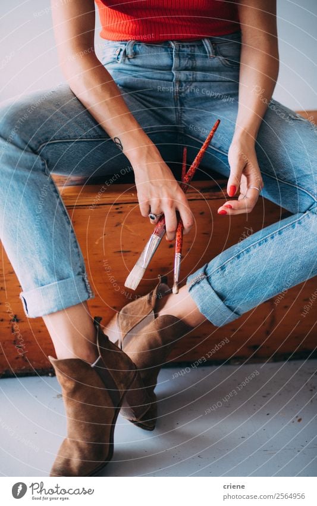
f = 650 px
Distance of the brown suede boot at (x=94, y=406) from the lens? (in inches) No need to be exact. Answer: Roughly 40 in
Judging by depth only, is the point at (x=254, y=285) nearer to the viewer than the point at (x=18, y=375)? True or false? Answer: True
Give me the depth of the jean waistband. (in inches) No need to be exact. Answer: Roughly 46 in
Find out if the point at (x=100, y=123) is farther than 74 in from the camera
True or false? Answer: False
The point at (x=198, y=296) — depth? (in inches) No need to be exact. Answer: Roughly 44 in
